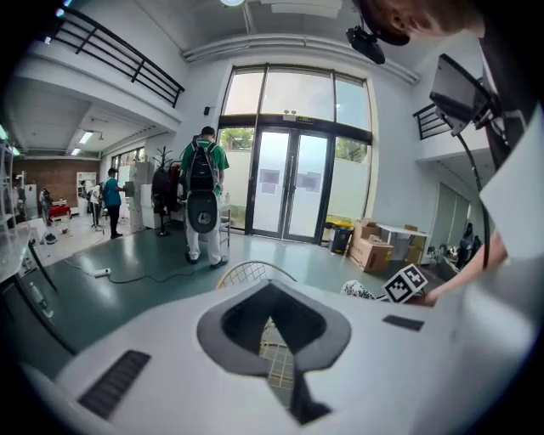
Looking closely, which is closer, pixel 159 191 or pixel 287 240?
pixel 159 191

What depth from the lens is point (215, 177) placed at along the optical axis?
49.06 inches

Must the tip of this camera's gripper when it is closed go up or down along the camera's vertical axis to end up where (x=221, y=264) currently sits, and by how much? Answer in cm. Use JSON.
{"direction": "down", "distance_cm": 58.0}

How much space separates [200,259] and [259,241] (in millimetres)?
1226

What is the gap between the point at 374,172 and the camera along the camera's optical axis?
2177 mm

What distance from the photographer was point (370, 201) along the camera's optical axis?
90.68 inches

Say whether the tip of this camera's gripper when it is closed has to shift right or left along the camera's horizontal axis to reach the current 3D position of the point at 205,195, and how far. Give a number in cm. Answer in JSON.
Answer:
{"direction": "left", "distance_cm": 68.5}

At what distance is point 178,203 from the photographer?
7.572 ft

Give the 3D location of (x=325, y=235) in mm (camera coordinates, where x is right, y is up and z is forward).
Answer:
(1214, -413, 2692)

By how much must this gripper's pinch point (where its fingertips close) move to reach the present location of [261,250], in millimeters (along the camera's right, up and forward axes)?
(-161, -527, 2090)

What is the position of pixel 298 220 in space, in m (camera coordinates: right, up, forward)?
(0.618, -0.073, 2.729)

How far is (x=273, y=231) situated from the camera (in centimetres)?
283.3

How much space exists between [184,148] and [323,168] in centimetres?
309.4

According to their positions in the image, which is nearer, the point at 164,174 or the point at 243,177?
the point at 164,174

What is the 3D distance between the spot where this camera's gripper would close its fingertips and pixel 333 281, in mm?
1825

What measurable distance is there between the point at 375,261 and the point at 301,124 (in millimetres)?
2919

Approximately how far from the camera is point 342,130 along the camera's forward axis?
223.9cm

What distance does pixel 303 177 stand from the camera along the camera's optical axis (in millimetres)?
2563

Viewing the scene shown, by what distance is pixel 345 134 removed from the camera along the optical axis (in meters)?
2.25

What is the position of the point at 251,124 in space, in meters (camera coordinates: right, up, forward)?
(-0.414, 2.031, 2.438)

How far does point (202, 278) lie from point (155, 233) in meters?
1.86

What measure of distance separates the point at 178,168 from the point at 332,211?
3297mm

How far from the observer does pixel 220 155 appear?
1.34 metres

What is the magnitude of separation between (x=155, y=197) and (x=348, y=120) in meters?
4.30
